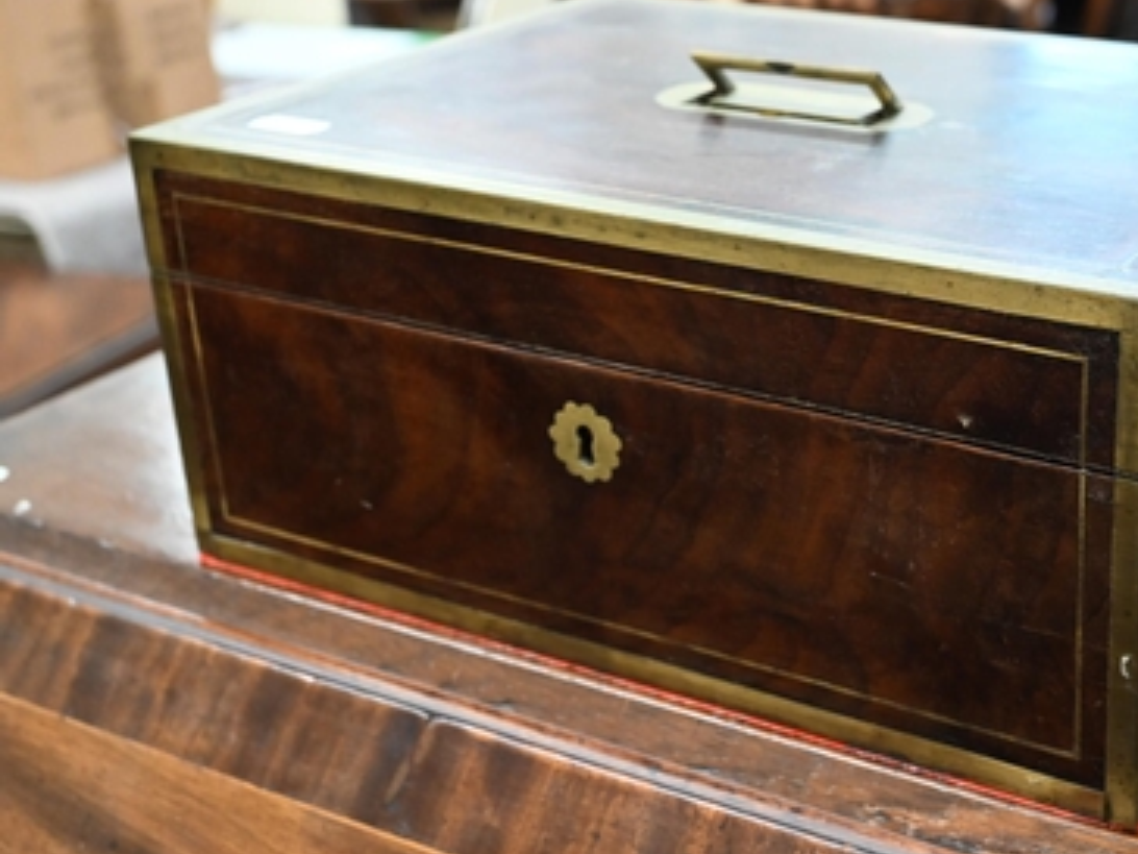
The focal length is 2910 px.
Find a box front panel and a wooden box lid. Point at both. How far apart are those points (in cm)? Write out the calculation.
Box front panel: pixel (658, 470), depth: about 92.1 cm
Wooden box lid: pixel (814, 189), depth: about 90.5 cm
Difference in the image plane: about 10.1 cm
Depth difference = 92.1 - 90.5 = 1.6 cm
Straight-line distance = sqrt(difference in the image plane^2 + depth difference^2) = sqrt(10.1^2 + 1.6^2) = 10.2 cm
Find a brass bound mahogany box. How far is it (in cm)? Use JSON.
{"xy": [798, 367], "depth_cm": 87.6}
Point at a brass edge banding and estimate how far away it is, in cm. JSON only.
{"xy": [676, 239], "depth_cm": 87.9}
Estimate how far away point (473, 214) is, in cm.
91.8
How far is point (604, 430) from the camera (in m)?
0.926
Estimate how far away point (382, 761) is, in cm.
97.6
